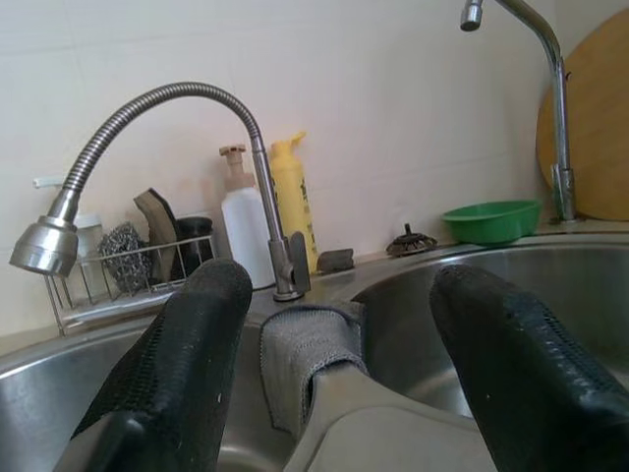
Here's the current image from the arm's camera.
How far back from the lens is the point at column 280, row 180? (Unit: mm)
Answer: Approx. 550 millimeters
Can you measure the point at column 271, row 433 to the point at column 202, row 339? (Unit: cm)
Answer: Approx. 38.8 centimeters
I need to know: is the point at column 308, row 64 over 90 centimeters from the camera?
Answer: No
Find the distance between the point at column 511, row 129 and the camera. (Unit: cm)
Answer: Approx. 69.7 centimeters
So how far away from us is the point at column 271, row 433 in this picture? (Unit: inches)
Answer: Approx. 16.0 inches
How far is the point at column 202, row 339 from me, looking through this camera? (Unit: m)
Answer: Approx. 0.065 meters
